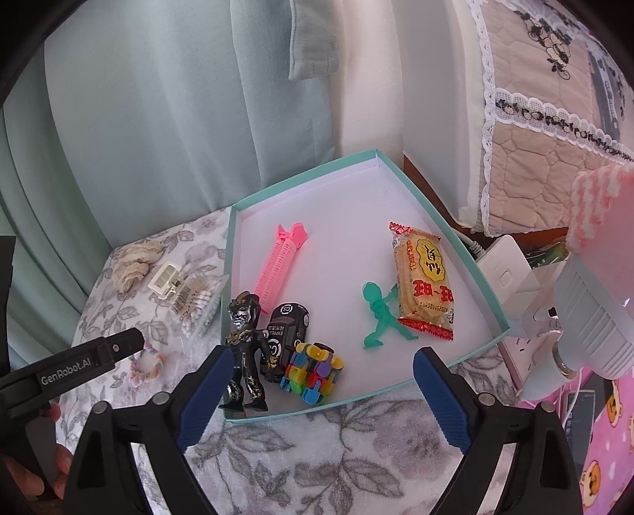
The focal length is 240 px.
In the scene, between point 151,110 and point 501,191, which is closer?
point 501,191

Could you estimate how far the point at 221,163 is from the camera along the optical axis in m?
0.331

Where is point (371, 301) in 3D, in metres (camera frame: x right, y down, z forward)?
(0.041, 0.018, 0.195)

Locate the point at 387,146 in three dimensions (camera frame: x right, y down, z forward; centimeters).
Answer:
(11.3, -22.7, 36.2)

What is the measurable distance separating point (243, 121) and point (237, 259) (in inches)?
7.93

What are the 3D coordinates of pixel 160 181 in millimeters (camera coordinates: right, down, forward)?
(-278, -169, 330)

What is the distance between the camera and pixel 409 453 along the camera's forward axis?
143 millimetres

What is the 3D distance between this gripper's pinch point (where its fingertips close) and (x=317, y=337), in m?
0.081

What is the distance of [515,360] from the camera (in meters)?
0.195

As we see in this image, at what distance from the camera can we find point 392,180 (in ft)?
0.969

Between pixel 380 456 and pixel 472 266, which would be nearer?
pixel 380 456

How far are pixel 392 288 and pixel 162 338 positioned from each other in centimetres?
26.9

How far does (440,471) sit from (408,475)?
0.083 feet

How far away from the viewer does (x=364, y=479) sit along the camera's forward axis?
5.32 inches

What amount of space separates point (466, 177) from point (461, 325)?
149 mm

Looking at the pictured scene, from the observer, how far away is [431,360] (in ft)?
0.289

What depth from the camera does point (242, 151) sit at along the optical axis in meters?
0.323

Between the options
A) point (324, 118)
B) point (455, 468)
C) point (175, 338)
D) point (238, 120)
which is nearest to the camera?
point (455, 468)

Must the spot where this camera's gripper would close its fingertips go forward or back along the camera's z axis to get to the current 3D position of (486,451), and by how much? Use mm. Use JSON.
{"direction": "back", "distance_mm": 88}

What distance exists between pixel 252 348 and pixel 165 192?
1.147ft

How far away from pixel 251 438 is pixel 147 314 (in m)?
0.234

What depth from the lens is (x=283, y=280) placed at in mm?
257

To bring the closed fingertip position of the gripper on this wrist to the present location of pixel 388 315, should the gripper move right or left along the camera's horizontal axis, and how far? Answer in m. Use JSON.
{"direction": "right", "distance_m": 0.052}

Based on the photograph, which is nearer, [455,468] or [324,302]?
[455,468]

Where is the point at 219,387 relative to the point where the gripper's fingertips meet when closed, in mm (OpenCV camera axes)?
(-42, 7, -43)

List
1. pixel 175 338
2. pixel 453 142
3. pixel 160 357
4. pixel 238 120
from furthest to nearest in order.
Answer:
pixel 238 120 → pixel 175 338 → pixel 160 357 → pixel 453 142

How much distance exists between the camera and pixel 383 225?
0.259 meters
